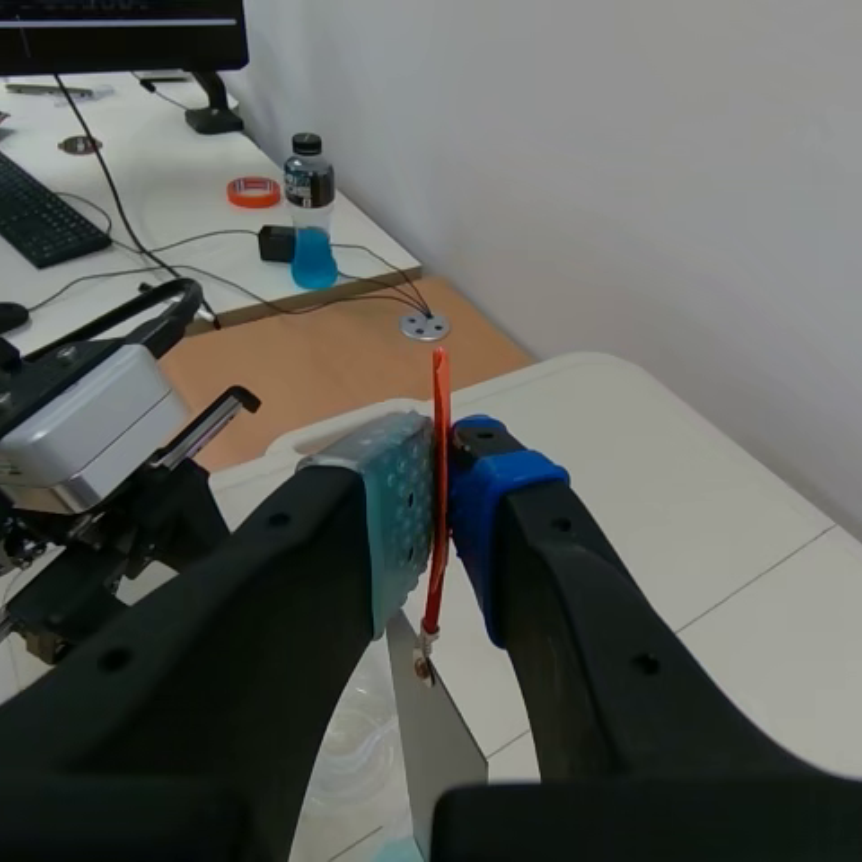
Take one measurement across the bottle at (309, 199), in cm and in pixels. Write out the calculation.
True size ≈ 22.7 cm
Opposite edges: (307, 133), (313, 287)
Size in pixels = √((313 − 307)² + (287 − 133)²) = 154 px
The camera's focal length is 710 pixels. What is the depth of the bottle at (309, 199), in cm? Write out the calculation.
Depth = focal length × true size / size in pixels = 710 × 22.7 / 154 = 104.7 cm
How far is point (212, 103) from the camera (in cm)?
149.5
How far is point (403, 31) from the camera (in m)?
1.025
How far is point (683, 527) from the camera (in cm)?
53.3
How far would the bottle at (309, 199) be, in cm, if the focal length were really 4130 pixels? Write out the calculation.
Depth = focal length × true size / size in pixels = 4130 × 22.7 / 154 = 608.8 cm
